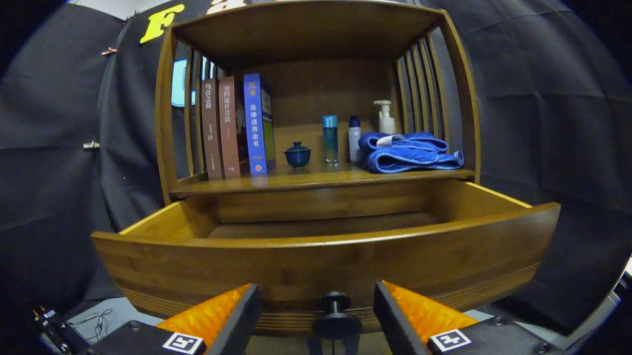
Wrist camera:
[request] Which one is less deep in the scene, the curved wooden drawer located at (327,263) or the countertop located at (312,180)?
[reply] The curved wooden drawer.
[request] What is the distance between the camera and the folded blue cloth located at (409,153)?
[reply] Approx. 37.8 centimeters.
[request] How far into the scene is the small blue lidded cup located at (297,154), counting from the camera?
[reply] Approx. 56.3 centimeters.
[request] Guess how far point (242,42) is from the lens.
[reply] Approx. 44.8 centimeters.
